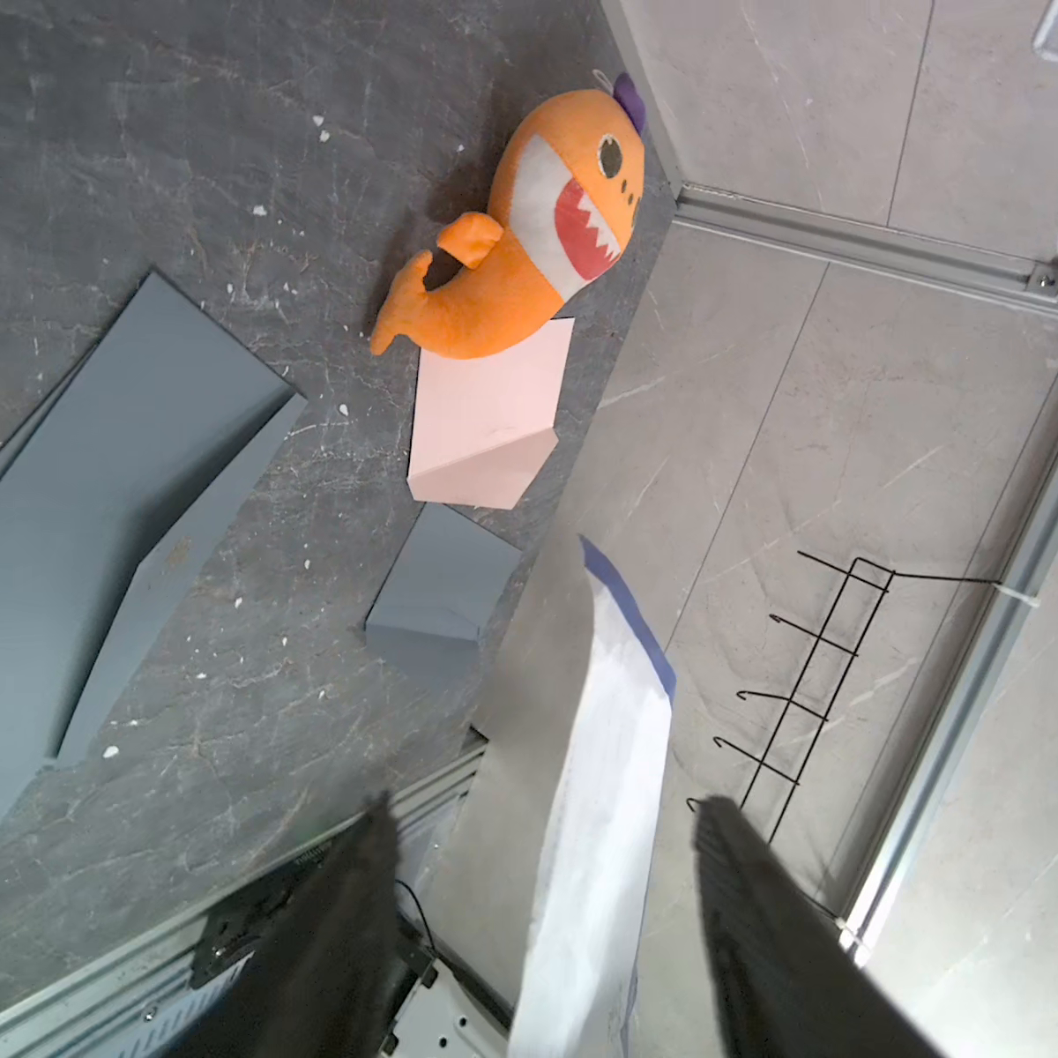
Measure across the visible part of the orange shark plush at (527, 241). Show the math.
Physical size ~ 21.4 cm
Endpoints: (436, 353), (642, 102)
Apparent size = sqrt((642 - 436)**2 + (353 - 102)**2) = 325 px
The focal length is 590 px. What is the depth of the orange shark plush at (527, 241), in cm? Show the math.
Distance = focal length * physical size / apparent size = 590 * 21.4 / 325 = 38.8 cm
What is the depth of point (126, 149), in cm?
23.8
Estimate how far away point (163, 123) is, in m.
0.24
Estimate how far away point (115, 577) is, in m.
0.30
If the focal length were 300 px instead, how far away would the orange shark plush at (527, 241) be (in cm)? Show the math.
Distance = focal length * physical size / apparent size = 300 * 21.4 / 325 = 19.8 cm
